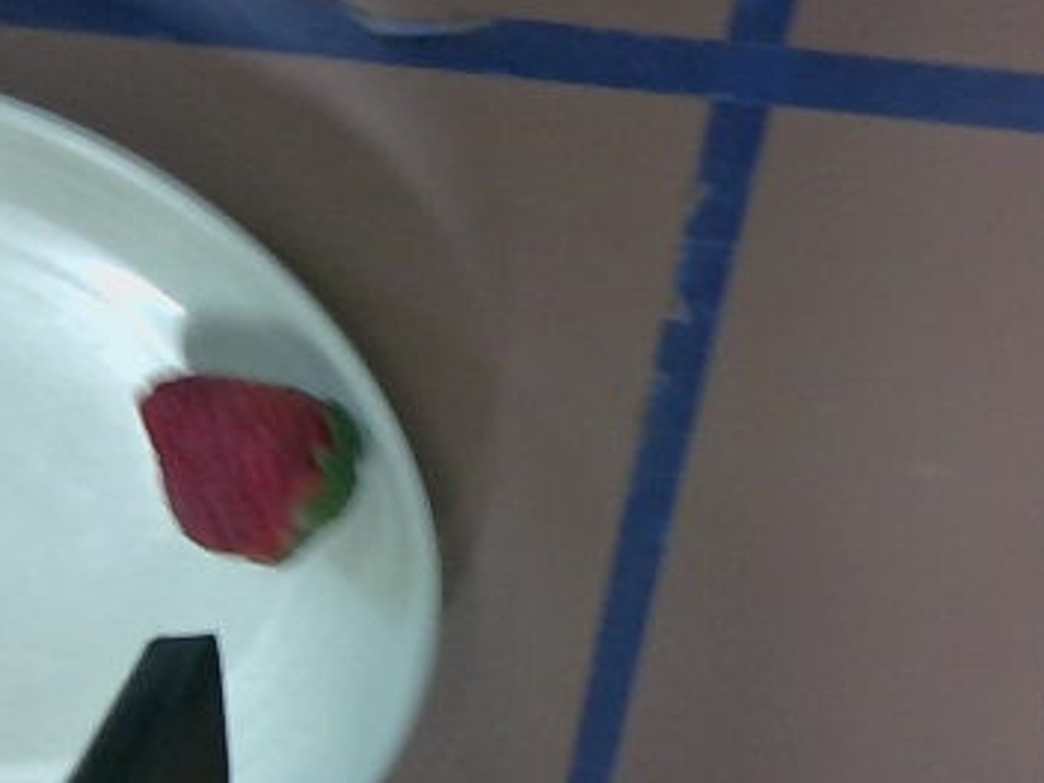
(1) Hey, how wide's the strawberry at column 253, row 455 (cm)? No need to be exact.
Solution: Maybe 3cm.
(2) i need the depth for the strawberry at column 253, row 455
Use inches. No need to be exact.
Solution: Close to 9in.
